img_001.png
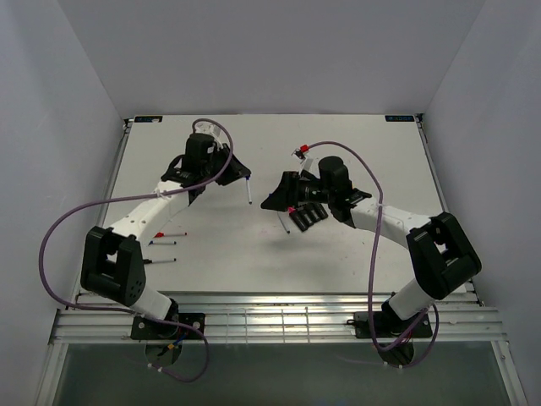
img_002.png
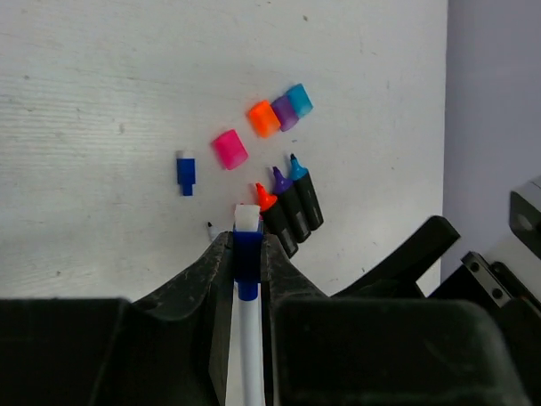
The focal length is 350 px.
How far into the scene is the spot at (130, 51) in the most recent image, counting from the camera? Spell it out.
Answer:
twenty-seven centimetres
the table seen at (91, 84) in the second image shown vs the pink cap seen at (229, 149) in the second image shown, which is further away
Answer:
the pink cap
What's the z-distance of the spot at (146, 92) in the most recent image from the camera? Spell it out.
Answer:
twenty-eight centimetres
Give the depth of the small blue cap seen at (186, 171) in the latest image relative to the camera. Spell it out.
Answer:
thirty centimetres
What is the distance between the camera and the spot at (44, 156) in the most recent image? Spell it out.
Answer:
twenty-four centimetres
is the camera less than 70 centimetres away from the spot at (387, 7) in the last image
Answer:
yes
